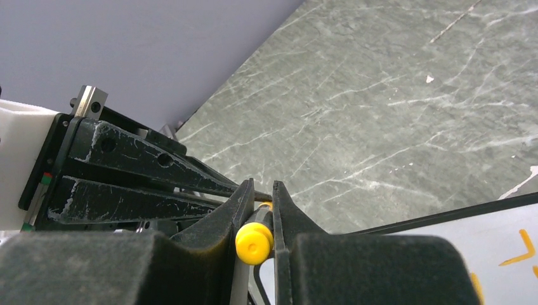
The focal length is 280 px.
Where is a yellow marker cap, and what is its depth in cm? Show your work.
Pixel: (254, 236)
Edges: (254, 222), (254, 264)
Apparent size = 264 - 222 = 42 px
Actual size ≈ 1.2 cm
Depth = focal length · actual size / apparent size = 280 · 1.2 / 42 = 8.0 cm
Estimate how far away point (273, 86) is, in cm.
56.1
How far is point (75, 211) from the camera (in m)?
0.130
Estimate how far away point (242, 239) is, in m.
0.080
